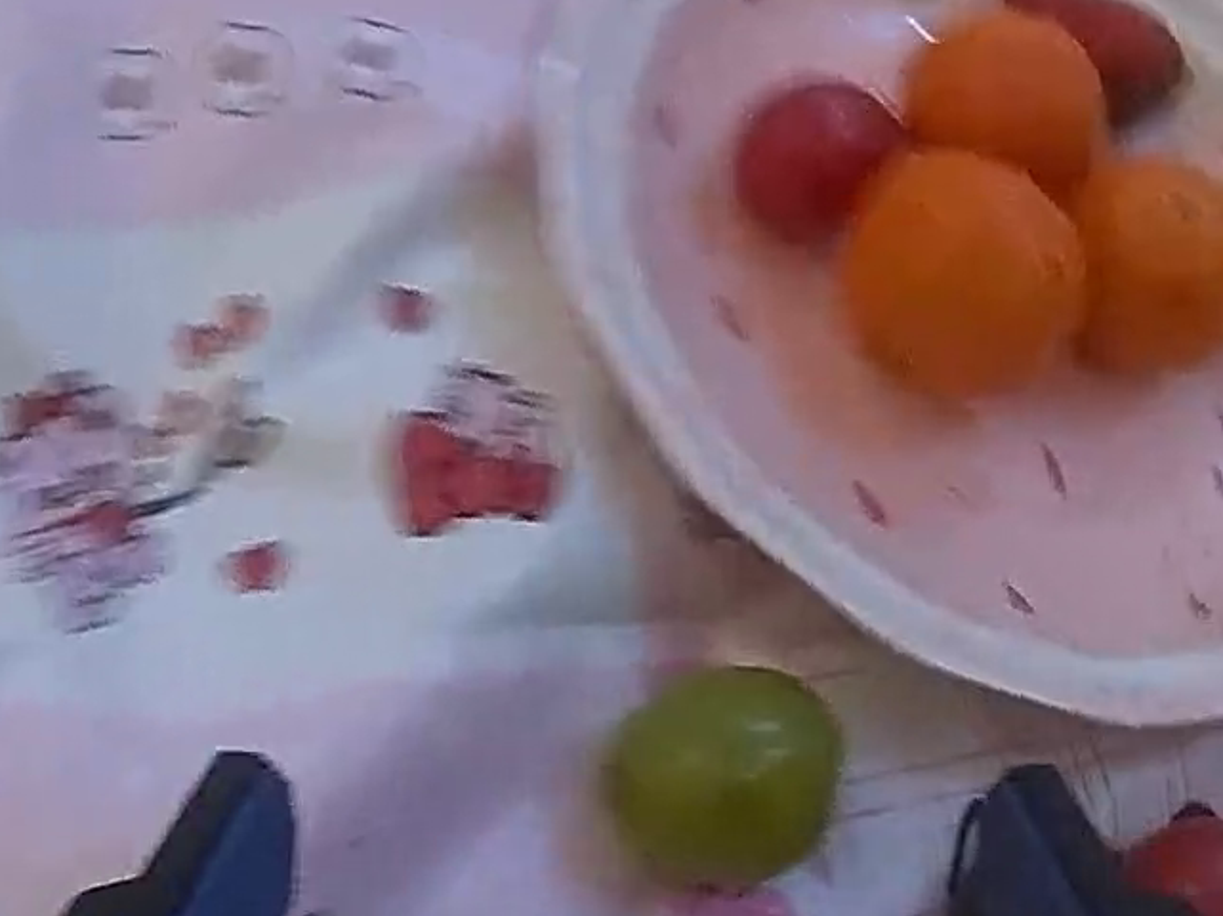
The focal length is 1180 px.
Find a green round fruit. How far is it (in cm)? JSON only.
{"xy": [724, 760], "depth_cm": 15.1}
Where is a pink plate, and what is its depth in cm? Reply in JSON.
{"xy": [1191, 544], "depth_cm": 20.7}
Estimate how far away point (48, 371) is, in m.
0.178
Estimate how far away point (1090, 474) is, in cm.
21.2
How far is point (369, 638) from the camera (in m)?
0.162
